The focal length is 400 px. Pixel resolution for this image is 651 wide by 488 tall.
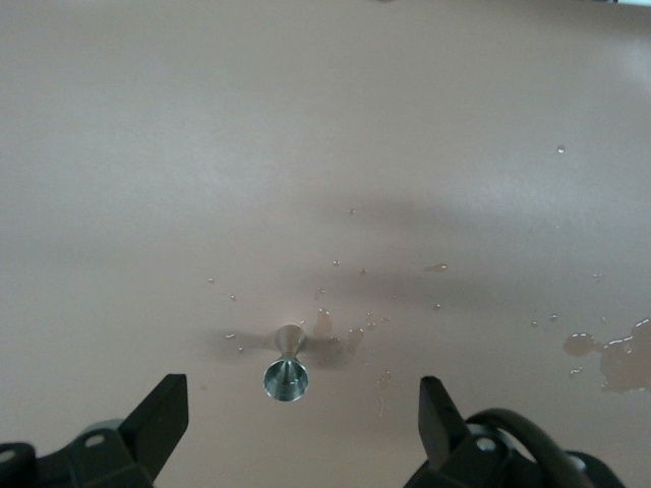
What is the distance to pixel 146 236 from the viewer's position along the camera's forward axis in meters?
0.50

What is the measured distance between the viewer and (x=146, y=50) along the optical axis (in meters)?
0.47

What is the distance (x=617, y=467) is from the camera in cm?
58.0

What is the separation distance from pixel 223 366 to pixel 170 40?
41.5 centimetres

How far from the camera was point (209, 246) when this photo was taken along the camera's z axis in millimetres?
504

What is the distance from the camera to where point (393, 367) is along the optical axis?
1.769 ft

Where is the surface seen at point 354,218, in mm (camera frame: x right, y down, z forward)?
(33, -39, 507)

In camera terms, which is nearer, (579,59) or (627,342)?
(579,59)

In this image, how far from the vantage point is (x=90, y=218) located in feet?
1.62

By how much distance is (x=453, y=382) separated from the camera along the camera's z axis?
0.55 m

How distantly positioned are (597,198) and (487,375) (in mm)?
280

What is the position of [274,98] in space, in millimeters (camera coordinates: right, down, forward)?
(-67, -184, 482)

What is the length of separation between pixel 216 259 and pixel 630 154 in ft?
1.82

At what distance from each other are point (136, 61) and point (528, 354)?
0.64 m

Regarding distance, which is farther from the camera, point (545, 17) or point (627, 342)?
point (627, 342)

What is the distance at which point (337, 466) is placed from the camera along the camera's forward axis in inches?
21.96

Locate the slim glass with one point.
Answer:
(289, 372)

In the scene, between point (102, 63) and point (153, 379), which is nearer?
point (102, 63)
